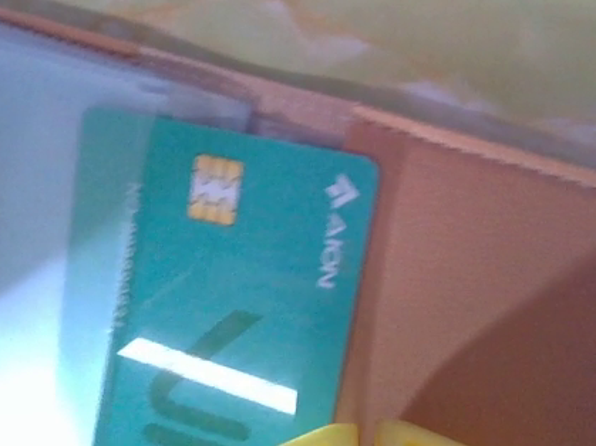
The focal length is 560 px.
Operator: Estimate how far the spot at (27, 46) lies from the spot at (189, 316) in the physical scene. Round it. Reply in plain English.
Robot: Looks like 2 in.
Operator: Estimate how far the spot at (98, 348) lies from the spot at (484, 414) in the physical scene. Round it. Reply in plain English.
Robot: Looks like 3 in.
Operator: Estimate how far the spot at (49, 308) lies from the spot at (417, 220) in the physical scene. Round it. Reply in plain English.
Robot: Looks like 3 in.
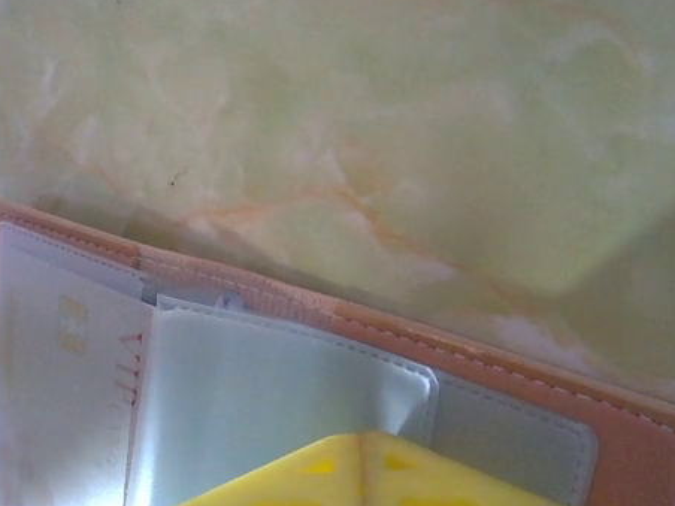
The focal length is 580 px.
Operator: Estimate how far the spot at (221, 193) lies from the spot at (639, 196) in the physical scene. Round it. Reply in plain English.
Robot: Looks like 3 in.
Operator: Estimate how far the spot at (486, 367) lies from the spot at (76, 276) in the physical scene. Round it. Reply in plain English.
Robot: Looks like 3 in.
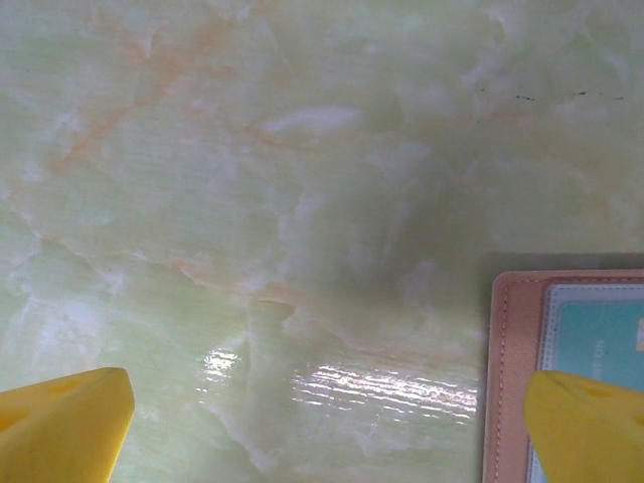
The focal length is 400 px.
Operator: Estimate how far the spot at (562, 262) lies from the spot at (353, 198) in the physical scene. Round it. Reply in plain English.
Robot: Looks like 3 in.
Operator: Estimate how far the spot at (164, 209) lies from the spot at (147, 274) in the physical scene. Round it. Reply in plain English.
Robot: Looks like 1 in.
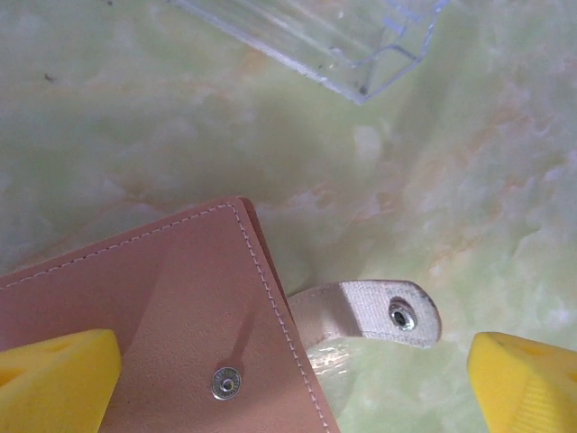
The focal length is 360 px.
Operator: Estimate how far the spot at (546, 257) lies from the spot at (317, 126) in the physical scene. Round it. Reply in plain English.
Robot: Looks like 6 in.
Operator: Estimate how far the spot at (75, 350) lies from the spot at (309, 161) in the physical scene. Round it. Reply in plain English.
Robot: Looks like 4 in.
